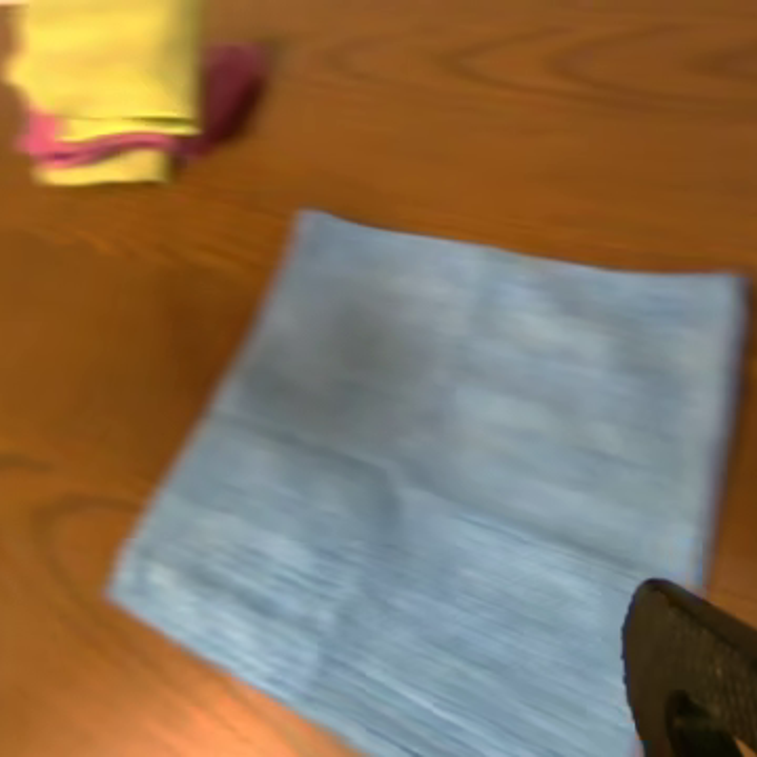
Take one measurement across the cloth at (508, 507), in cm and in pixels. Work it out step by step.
True span ≈ 30.1 cm
Edge pixels: (180, 458), (706, 537)
Apparent span = sqrt((706 - 180)^2 + (537 - 458)^2) = 532 px
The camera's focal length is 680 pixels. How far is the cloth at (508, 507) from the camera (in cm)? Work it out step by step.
Depth = focal length * true span / apparent span = 680 * 30.1 / 532 = 38.5 cm
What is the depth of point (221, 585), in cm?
39.6
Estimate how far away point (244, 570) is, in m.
0.397
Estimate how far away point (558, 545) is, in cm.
34.5
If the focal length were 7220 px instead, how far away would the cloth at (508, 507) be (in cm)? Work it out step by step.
Depth = focal length * true span / apparent span = 7220 * 30.1 / 532 = 408.5 cm
